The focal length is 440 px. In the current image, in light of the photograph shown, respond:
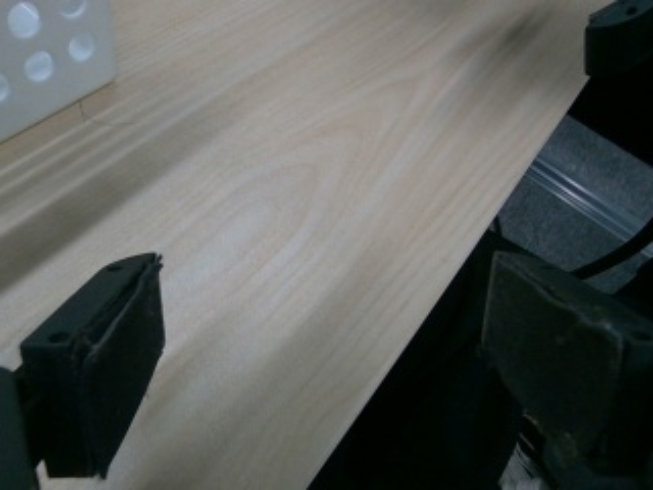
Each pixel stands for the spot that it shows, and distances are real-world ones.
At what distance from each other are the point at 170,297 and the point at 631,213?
1.137m

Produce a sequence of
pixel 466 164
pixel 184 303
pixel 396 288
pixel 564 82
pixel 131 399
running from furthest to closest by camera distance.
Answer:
1. pixel 564 82
2. pixel 466 164
3. pixel 396 288
4. pixel 184 303
5. pixel 131 399

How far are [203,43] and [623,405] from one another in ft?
0.593

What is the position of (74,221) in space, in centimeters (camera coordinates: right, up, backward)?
(-7.5, 0.7, -12.4)

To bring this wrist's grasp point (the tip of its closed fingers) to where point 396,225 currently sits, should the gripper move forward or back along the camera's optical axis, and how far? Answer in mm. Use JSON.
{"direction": "forward", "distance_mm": 44}

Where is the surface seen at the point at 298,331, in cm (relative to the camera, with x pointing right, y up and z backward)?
(-0.8, -2.5, -12.7)

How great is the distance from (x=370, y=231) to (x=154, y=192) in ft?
0.237

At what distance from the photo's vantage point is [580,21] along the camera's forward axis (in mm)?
266

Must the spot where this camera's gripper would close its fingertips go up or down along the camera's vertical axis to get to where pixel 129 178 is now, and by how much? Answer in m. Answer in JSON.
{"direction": "up", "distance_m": 0.028}

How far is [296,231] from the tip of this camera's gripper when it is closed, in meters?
0.035

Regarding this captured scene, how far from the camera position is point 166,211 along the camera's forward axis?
0.442ft

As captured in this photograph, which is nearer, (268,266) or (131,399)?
(131,399)

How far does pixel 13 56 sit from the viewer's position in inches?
4.49

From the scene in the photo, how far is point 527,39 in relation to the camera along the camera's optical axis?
0.243 m

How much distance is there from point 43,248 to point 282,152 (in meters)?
0.084

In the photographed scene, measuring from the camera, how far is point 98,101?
0.490 ft

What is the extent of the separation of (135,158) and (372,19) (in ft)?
0.465

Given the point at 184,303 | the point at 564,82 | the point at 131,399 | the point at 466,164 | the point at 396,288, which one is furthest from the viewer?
the point at 564,82

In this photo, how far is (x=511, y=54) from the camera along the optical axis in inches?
9.12

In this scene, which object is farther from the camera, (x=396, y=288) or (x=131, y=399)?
(x=396, y=288)

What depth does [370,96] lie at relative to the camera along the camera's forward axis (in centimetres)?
18.9

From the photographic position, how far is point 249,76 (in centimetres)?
17.6

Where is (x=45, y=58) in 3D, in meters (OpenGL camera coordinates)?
(-0.083, 0.055, -0.123)

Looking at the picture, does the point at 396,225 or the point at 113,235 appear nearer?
the point at 113,235

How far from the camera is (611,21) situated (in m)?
0.152

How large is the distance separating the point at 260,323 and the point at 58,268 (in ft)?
0.191

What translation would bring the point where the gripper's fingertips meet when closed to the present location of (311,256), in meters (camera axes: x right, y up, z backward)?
(-0.006, 0.003, -0.028)
